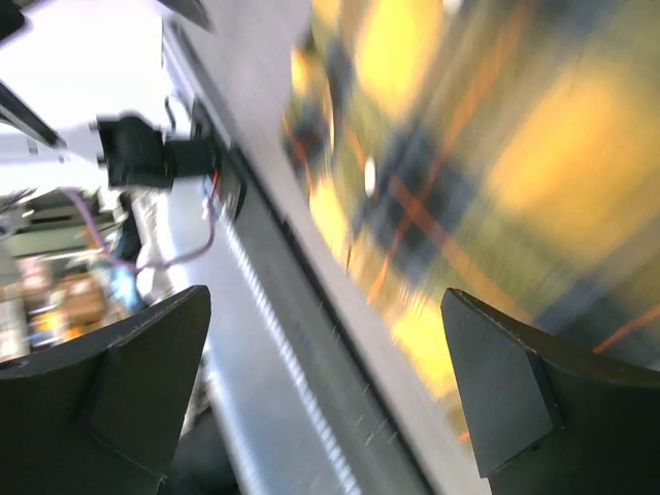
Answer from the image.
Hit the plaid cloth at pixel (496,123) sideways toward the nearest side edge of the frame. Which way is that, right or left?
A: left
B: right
B
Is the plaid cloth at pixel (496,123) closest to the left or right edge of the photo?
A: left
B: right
B
